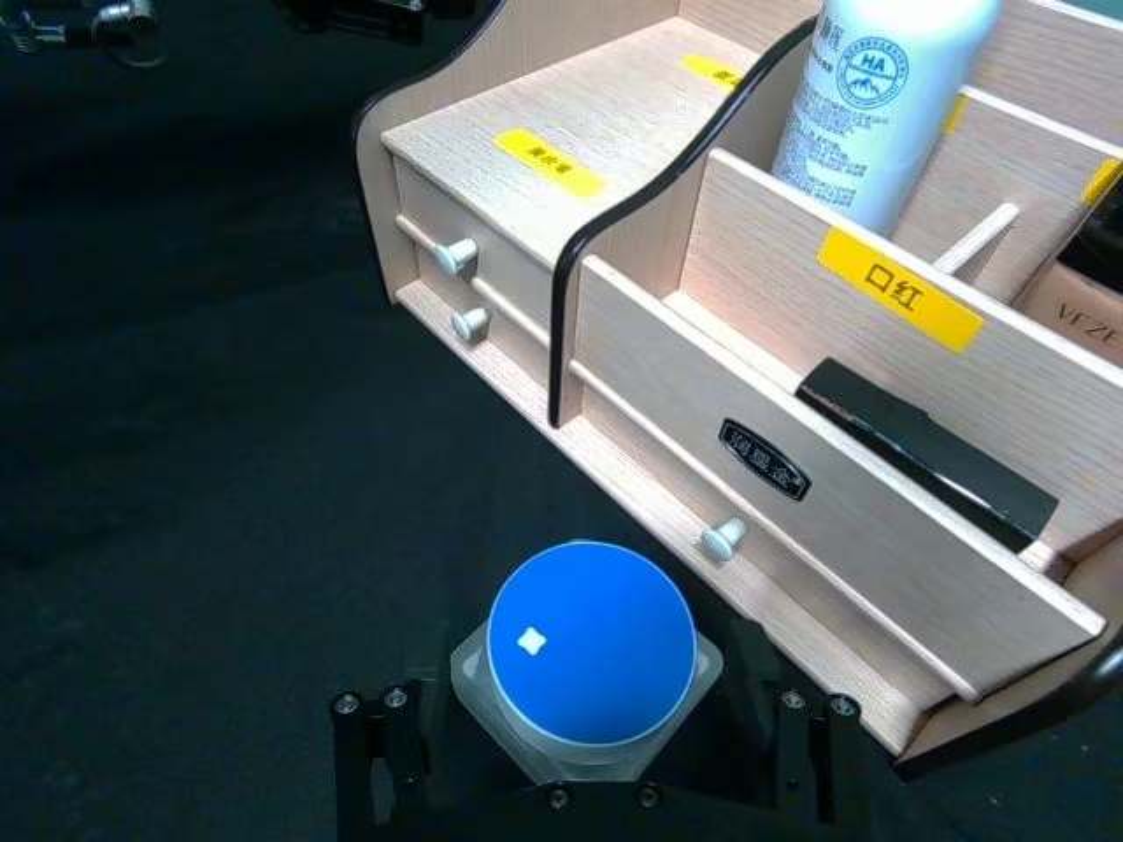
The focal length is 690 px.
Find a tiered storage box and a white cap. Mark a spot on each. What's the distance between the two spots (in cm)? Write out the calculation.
Tiered storage box: pixel (579, 299), depth ~ 22.2 cm
White cap: pixel (886, 90), depth ~ 18.5 cm
Difference in the image plane ~ 9.6 cm
Depth difference = 22.2 - 18.5 = 3.7 cm
Total distance = sqrt(difference in the image plane**2 + depth difference**2) = sqrt(9.6**2 + 3.7**2) = 10.3 cm
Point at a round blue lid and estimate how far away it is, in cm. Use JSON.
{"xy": [588, 648], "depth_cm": 17.8}
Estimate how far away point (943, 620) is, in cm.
17.6
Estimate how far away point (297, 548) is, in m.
0.25
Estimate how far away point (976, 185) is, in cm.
22.3
